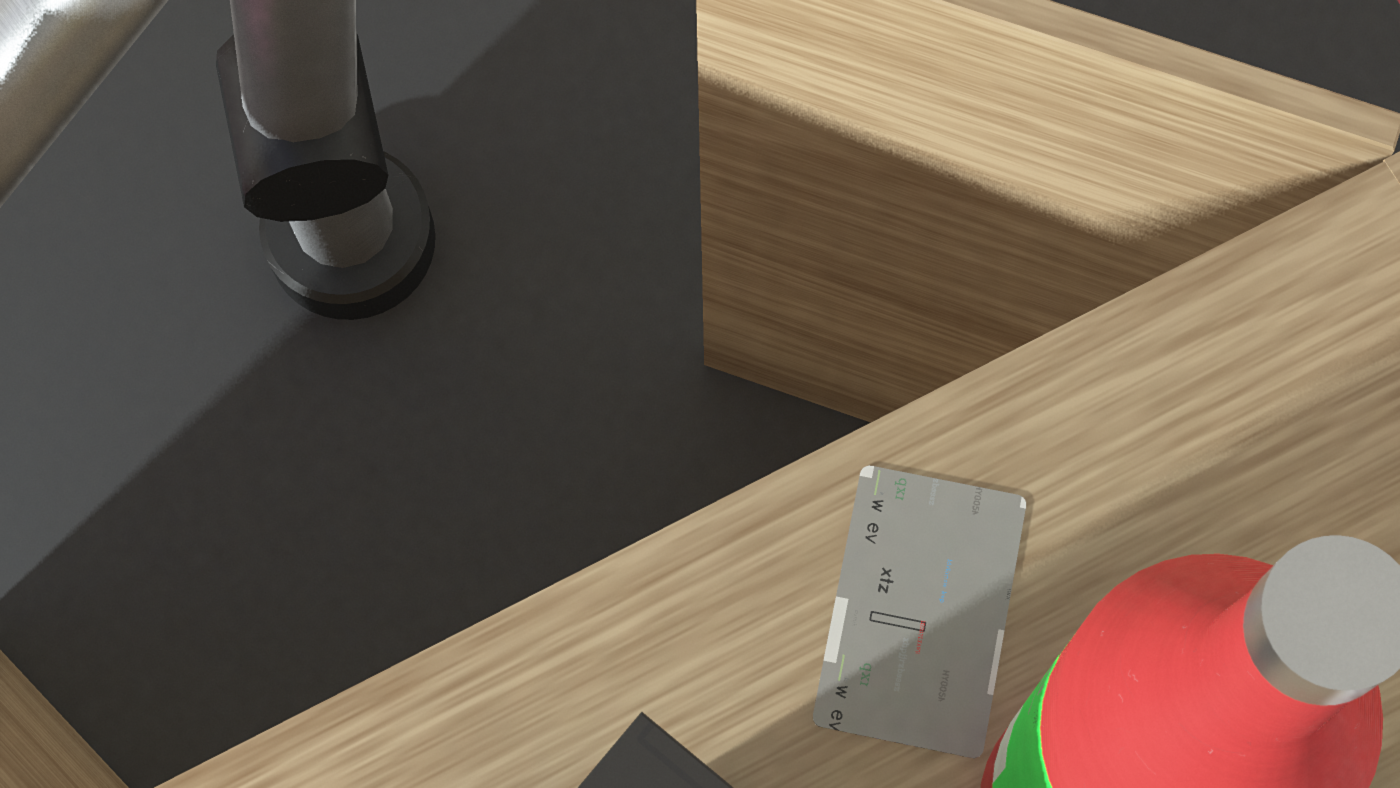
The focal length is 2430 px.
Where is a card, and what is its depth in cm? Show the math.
Pixel: (920, 612)
Opposite edges: (896, 742), (947, 481)
Apparent size = sqrt((947 - 896)**2 + (742 - 481)**2) = 266 px
Actual size ~ 8.6 cm
Distance = focal length * actual size / apparent size = 2430 * 8.6 / 266 = 78.6 cm
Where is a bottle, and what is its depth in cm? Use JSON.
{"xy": [1219, 678], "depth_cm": 50.3}
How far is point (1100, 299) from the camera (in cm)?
103.0
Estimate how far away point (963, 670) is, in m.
0.761
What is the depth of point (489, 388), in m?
1.326
